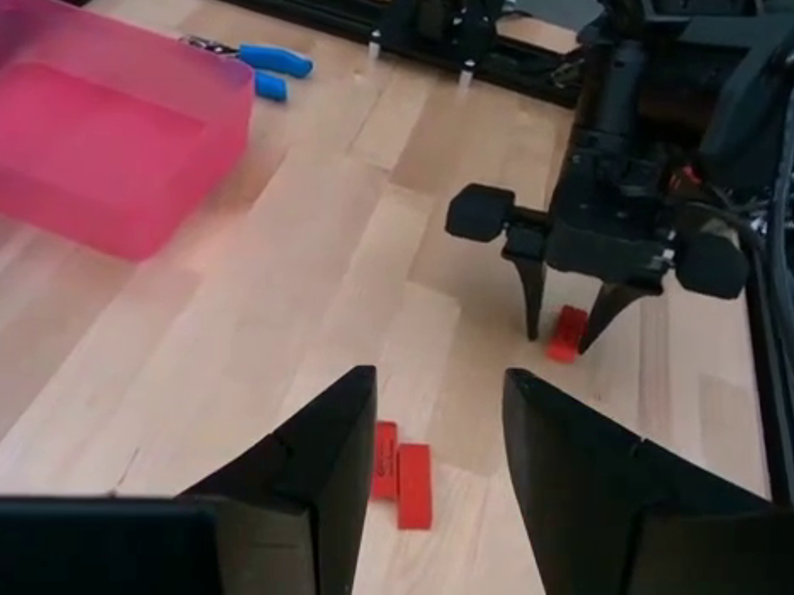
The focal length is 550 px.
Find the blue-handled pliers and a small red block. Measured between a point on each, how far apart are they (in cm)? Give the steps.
Blue-handled pliers: at (269, 58), depth ≈ 55.8 cm
Small red block: at (417, 490), depth ≈ 33.0 cm
Difference in the image plane ≈ 38.3 cm
Depth difference = 55.8 - 33.0 = 22.8 cm
Total distance = √(difference in the image plane² + depth difference²) = √(38.3² + 22.8²) = 44.6 cm
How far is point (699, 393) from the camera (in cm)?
40.9
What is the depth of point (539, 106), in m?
0.61
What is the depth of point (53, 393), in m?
0.34
